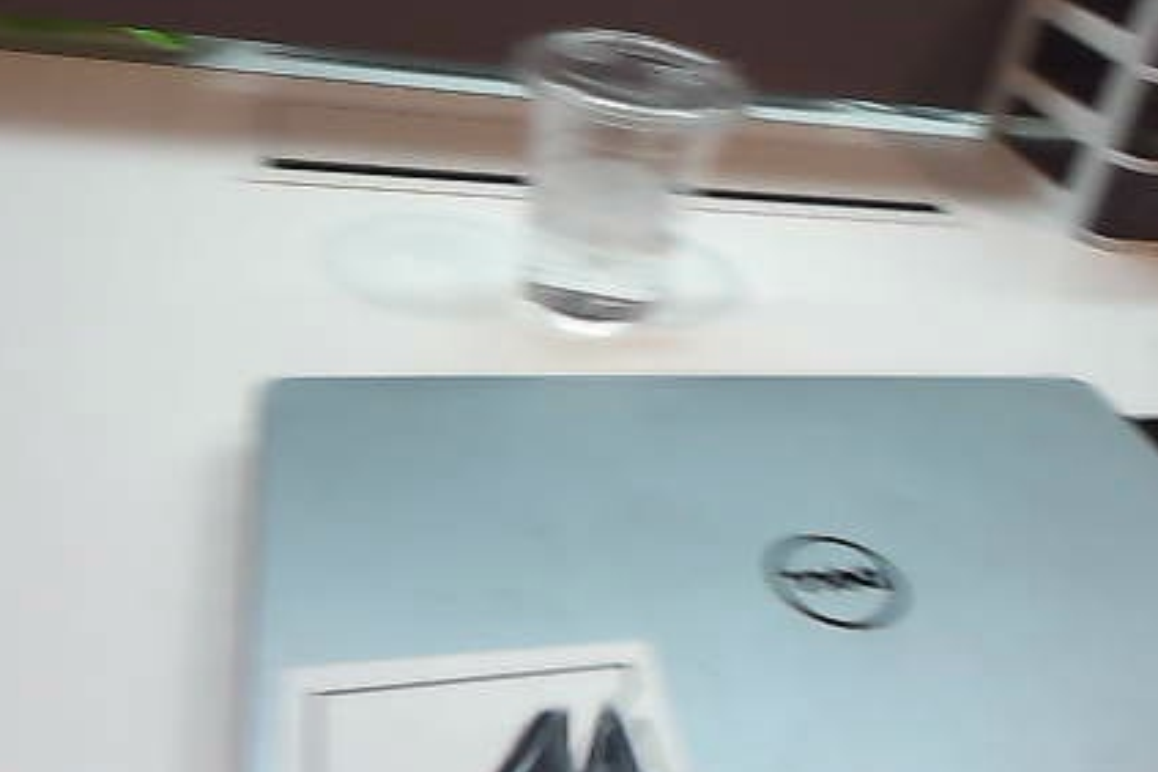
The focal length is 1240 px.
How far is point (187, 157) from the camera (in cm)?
59.2
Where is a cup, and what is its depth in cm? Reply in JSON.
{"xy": [631, 110], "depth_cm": 45.8}
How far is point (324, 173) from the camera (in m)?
0.60
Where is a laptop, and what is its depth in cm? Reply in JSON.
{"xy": [984, 669], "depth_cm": 34.2}
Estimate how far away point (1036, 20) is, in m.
0.78
